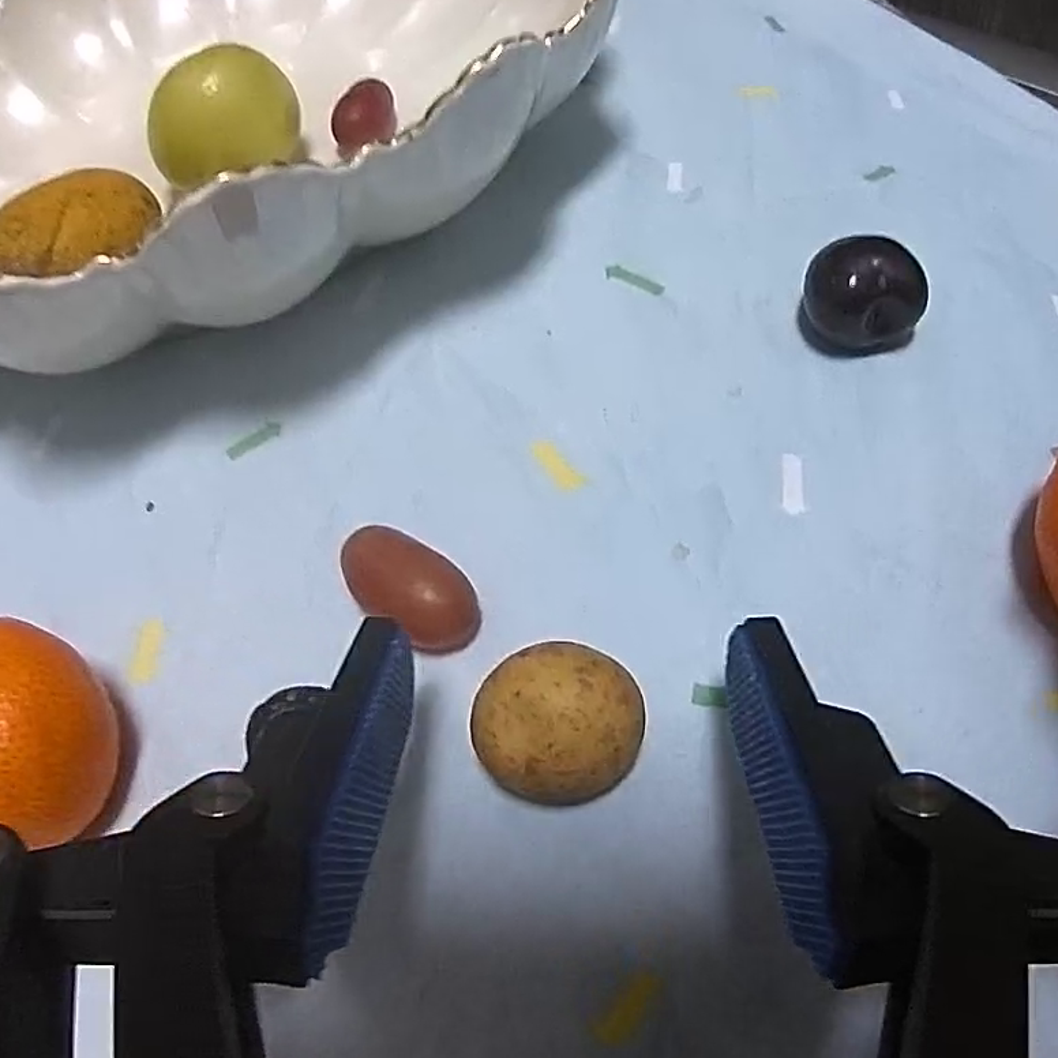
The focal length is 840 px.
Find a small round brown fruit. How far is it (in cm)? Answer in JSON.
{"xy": [559, 723], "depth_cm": 12.0}
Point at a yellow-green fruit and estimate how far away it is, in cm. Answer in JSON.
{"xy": [225, 112], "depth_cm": 21.4}
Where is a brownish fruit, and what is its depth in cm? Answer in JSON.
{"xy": [68, 221], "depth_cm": 17.4}
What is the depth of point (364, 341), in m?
0.204
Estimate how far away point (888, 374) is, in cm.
18.4
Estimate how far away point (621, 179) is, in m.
0.239
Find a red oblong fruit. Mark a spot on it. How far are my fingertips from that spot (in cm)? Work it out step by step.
Where the fingertips would meet: pixel (564, 643), depth ≈ 13.1 cm
Red oblong fruit: pixel (409, 589), depth ≈ 14.6 cm
Ahead = object depth − fingertip depth = 14.6 − 13.1 = 1.5 cm
Right of the fingertips ≈ -2.8 cm
Down from the fingertips ≈ -0.5 cm
Straight-line distance = √(ahead² + right² + down²) = √(1.5² + (-2.8)² + (-0.5)²) = 3.2 cm
